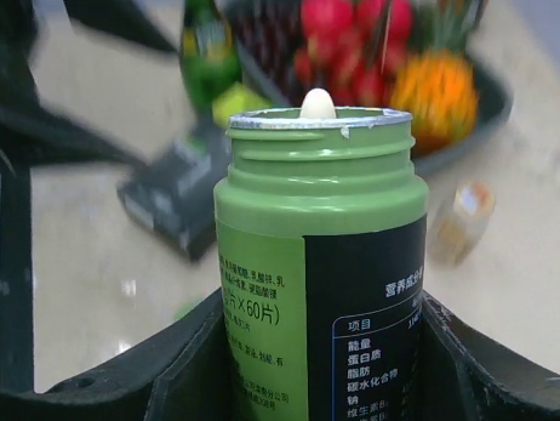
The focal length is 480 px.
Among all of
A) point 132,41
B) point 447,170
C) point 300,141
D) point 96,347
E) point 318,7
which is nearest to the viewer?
point 300,141

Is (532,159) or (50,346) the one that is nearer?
(50,346)

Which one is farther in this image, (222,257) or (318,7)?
(318,7)

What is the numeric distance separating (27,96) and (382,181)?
0.771 ft

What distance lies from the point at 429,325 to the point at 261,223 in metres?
0.048

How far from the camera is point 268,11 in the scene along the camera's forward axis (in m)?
0.645

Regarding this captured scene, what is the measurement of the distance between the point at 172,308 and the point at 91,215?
14.5cm

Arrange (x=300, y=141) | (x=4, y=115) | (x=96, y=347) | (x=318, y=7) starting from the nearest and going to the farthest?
(x=300, y=141) → (x=4, y=115) → (x=96, y=347) → (x=318, y=7)

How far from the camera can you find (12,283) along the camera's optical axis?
493 mm

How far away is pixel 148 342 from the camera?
0.323ft

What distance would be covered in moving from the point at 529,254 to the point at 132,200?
422 millimetres

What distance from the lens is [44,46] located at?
2.228 ft

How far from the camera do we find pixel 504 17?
72.0cm

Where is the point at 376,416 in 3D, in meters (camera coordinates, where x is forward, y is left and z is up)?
(0.101, -0.021, -0.046)

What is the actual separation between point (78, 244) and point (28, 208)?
0.247 ft

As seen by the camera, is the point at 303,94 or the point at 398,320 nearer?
the point at 398,320

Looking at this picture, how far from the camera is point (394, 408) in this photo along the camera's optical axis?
0.342ft

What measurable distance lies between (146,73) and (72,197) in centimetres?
20.1

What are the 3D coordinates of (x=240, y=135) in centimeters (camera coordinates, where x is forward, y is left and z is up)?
(9.6, 0.7, 1.5)

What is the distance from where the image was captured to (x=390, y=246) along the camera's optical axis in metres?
0.094

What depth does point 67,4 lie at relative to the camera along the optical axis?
1.089 ft

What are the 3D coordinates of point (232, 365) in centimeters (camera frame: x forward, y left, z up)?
(11.3, 1.1, -3.7)

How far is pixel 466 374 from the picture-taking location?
0.266 feet
